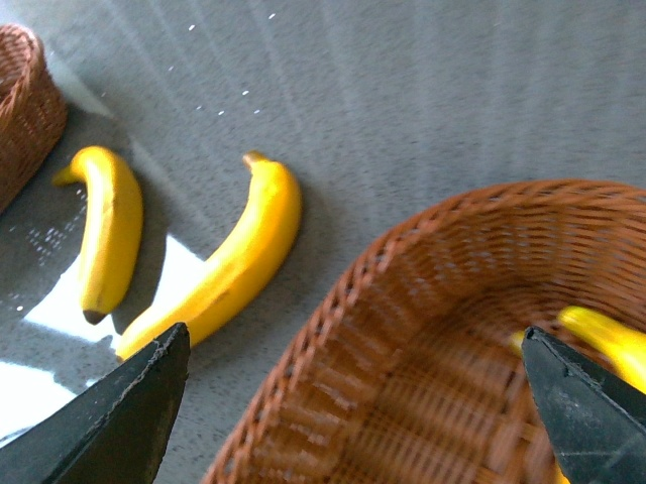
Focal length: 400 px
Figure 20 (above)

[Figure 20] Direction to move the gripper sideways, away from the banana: right.
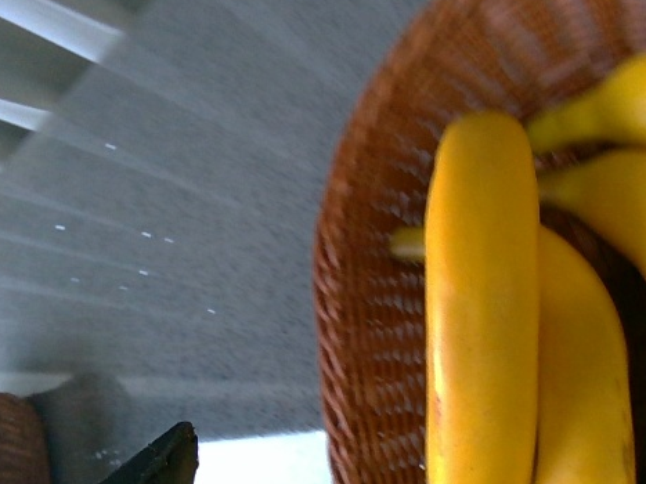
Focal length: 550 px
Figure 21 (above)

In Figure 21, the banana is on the right.
